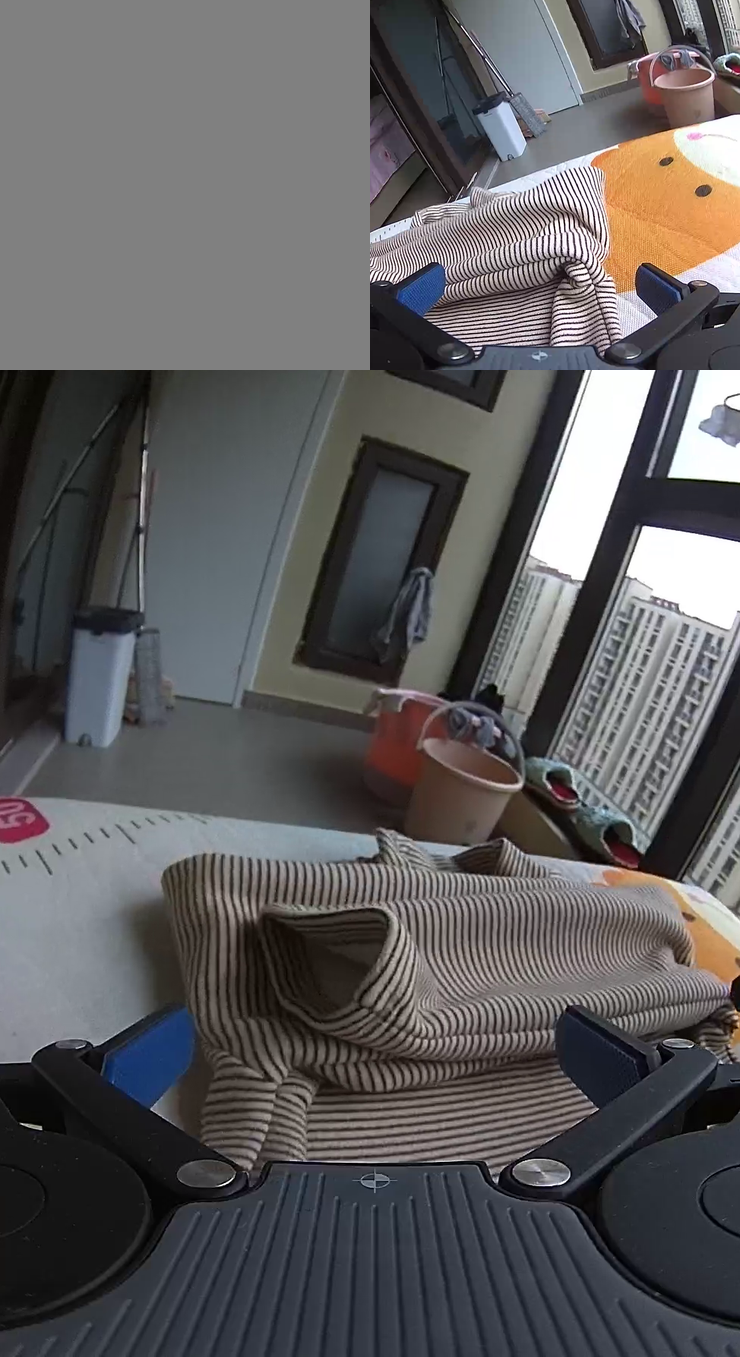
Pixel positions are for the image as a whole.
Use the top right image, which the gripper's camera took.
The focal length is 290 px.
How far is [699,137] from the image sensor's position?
11.17 inches

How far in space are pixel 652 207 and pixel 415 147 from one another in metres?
1.514

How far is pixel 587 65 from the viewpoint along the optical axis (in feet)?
6.957

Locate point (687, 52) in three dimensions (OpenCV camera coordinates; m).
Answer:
(0.682, -0.682, 1.283)

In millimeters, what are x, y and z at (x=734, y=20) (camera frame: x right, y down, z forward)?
(849, -773, 1023)

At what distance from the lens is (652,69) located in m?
1.331

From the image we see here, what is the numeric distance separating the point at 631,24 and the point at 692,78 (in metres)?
0.898

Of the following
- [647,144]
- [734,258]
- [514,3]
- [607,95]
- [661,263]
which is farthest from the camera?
[607,95]

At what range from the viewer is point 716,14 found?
113.5cm

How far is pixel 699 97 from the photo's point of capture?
1146 mm

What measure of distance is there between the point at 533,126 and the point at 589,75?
62.6 cm

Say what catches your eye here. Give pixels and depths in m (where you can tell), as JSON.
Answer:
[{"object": "white bin", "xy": [503, 129], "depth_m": 1.785}, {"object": "window sill", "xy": [738, 95]}, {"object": "mat", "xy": [713, 212], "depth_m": 0.198}]

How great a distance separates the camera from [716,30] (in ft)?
3.955

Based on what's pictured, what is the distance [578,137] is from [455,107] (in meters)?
1.020

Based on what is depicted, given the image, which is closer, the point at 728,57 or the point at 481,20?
the point at 728,57

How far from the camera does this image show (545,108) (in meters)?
2.299

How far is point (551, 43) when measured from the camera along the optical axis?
6.626 ft

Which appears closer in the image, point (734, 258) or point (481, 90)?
point (734, 258)
